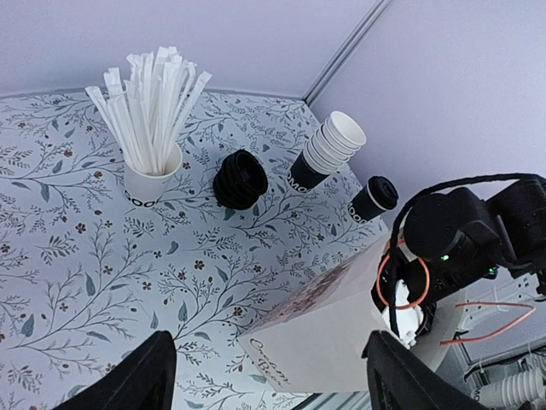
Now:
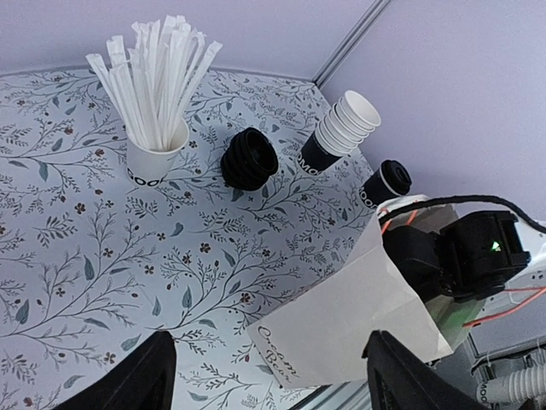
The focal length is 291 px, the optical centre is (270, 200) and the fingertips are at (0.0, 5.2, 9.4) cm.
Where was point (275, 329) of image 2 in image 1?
[267, 341]
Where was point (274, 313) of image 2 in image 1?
[265, 326]
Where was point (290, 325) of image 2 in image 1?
[278, 336]
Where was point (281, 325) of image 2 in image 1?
[273, 336]
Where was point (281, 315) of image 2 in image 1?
[273, 328]
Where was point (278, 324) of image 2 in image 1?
[270, 336]
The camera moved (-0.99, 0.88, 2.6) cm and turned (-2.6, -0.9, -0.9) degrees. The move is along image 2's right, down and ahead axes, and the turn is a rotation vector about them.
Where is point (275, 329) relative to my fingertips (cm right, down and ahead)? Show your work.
In image 1: (267, 341)
Lens distortion: too large to triangulate
Depth by eye: about 33.1 cm
Right of the camera: about 0.6 cm
Down from the camera: about 15.6 cm
Offset = (right, down, depth) - fingertips = (0.6, 15.6, 33.1) - (0.0, 5.2, 9.4) = (0.6, 10.4, 23.7) cm
Between the fingers? no
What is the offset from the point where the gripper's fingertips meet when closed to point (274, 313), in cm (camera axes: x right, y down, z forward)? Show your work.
In image 1: (265, 326)
Lens distortion: small
Corrected for the turn = (265, 326) rotated by (2.6, 0.9, 0.9) degrees = (268, 311)
Shift in x = 268 - 274 = -6 px, too small to triangulate
Depth by eye: about 32.4 cm
Right of the camera: about 0.5 cm
Down from the camera: about 13.2 cm
Offset = (right, down, depth) - fingertips = (0.5, 13.2, 32.4) - (0.0, 5.2, 9.4) = (0.5, 8.0, 23.0) cm
Between the fingers? no
